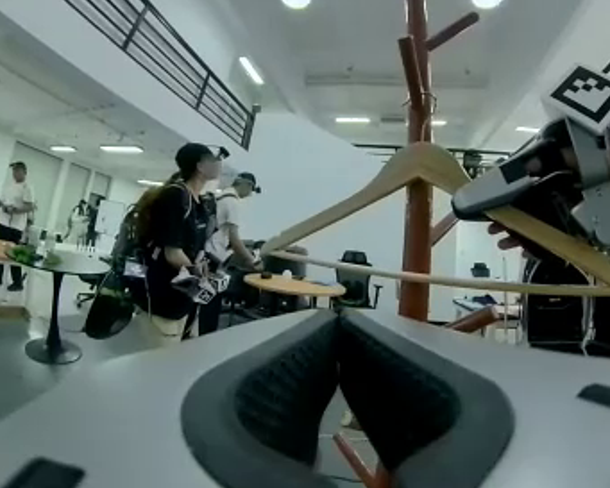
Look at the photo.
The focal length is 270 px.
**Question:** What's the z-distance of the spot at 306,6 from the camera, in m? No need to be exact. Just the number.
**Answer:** 3.80

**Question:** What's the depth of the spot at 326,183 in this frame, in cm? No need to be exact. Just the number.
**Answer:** 535

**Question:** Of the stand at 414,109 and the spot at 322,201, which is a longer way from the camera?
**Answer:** spot at 322,201

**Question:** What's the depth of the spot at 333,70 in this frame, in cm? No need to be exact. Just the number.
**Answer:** 543

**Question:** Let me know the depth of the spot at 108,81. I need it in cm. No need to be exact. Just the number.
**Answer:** 238

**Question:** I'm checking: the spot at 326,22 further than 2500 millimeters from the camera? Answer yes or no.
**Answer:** yes

